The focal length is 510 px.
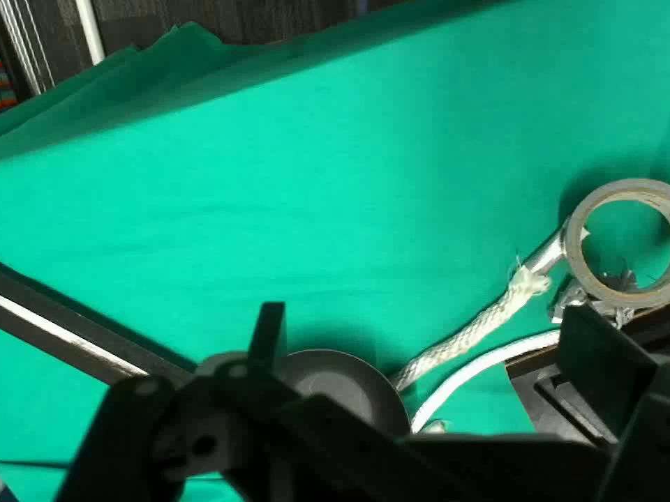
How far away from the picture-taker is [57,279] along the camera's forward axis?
20.43 inches

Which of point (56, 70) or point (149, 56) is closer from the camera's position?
point (149, 56)

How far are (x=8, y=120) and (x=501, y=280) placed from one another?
2.319ft

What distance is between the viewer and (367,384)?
50.9 centimetres

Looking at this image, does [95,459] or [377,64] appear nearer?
[95,459]

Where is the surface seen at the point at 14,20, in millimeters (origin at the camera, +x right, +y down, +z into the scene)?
(-761, -548, 1208)

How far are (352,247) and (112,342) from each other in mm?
268

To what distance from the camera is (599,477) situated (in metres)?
0.09

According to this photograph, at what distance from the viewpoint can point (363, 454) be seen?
83 mm

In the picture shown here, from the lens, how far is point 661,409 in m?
0.10

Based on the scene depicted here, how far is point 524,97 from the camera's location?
413mm

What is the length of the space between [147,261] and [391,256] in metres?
0.24

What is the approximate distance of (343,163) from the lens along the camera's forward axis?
0.45 m

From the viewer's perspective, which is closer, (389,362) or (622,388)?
(622,388)

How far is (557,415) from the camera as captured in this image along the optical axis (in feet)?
1.68

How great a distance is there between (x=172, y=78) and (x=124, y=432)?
982 mm

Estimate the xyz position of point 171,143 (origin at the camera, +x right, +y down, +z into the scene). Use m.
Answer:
(-0.145, -0.095, 0.451)

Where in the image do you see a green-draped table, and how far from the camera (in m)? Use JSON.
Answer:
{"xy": [333, 175], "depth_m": 0.456}
